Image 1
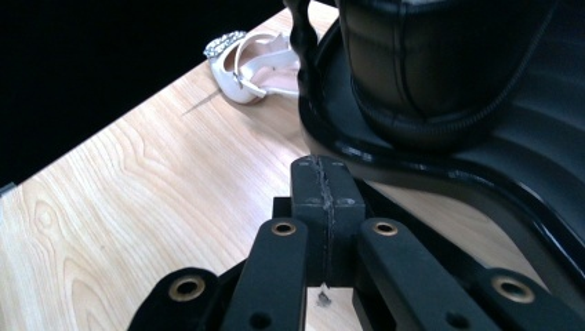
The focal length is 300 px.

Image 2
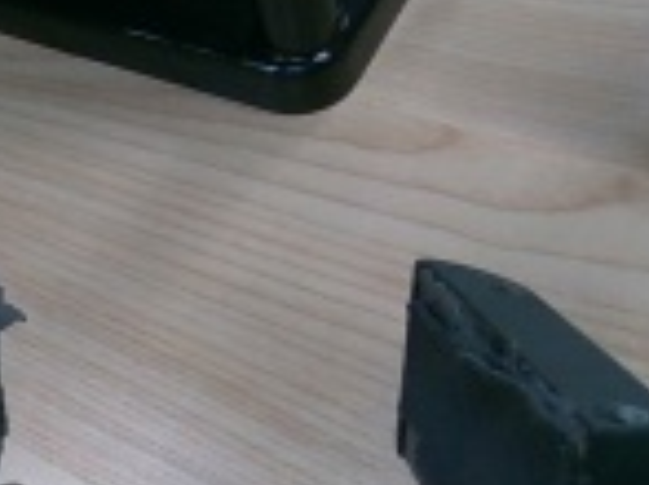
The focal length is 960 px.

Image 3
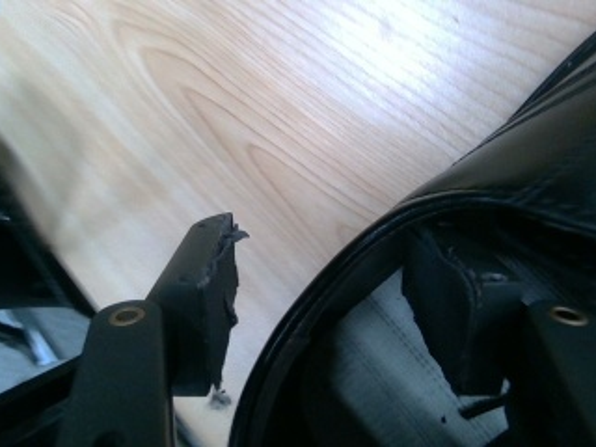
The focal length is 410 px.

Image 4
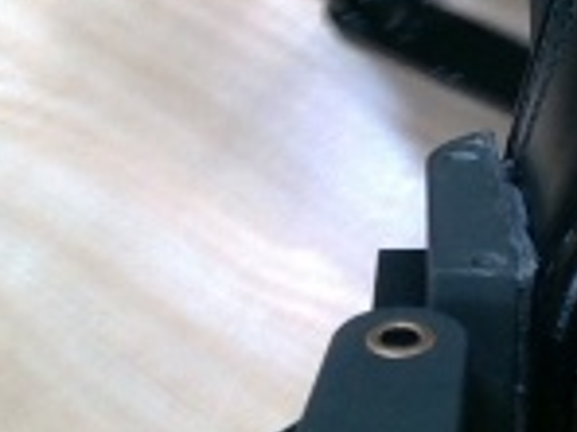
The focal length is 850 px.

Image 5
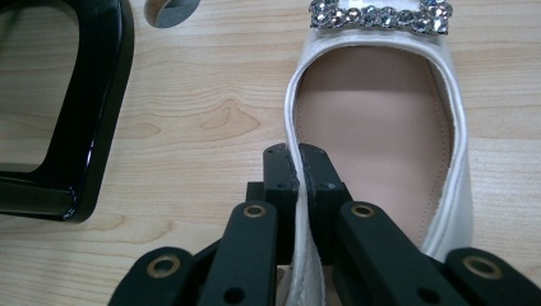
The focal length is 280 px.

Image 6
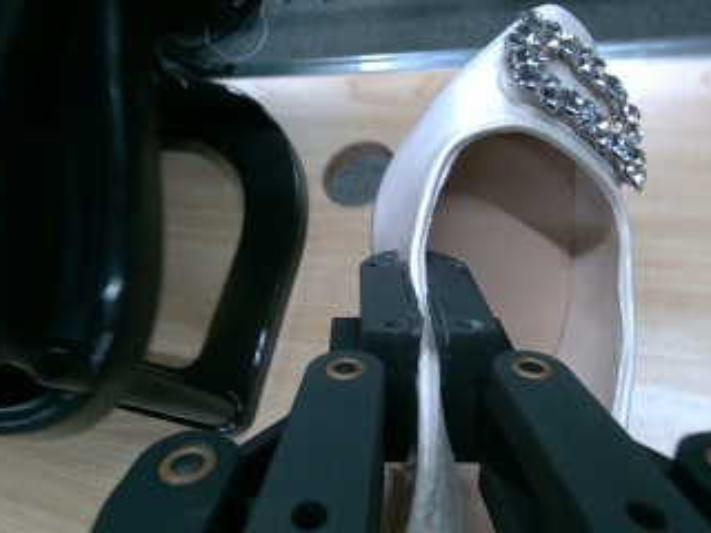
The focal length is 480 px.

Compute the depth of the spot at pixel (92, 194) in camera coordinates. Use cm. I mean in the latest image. 16.8 centimeters
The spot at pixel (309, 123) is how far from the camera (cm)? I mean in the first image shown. 19.5 centimeters
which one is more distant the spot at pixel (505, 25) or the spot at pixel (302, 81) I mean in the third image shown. the spot at pixel (302, 81)
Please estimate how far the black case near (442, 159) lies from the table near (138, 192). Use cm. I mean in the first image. 29.5 centimeters
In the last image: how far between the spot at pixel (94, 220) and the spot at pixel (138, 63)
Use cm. 5.8 centimeters
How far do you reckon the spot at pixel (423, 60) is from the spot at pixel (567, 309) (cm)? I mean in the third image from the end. 28.0 centimeters
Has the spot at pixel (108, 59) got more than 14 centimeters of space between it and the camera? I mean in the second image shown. yes
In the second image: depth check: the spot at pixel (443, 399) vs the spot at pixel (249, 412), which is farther the spot at pixel (249, 412)
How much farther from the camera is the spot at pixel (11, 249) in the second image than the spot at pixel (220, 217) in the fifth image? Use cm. 4.3 centimeters
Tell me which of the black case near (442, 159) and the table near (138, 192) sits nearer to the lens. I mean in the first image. the black case
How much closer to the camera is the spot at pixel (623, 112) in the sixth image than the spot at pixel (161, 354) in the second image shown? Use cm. 4.5 centimeters
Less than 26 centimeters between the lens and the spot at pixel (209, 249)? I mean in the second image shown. yes
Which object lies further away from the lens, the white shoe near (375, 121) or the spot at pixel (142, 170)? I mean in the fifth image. the spot at pixel (142, 170)
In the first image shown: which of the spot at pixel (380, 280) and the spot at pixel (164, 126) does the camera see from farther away the spot at pixel (164, 126)
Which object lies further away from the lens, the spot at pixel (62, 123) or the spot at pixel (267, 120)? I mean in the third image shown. the spot at pixel (62, 123)
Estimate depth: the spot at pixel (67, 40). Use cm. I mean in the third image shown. 24.1 centimeters
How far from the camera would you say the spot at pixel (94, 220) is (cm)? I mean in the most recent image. 16.8 centimeters
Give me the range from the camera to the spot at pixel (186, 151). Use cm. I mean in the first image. 34.4 centimeters
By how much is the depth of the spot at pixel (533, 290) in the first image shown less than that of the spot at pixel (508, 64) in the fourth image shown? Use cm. 27.3 centimeters
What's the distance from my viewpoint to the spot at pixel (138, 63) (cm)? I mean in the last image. 17.1 centimeters
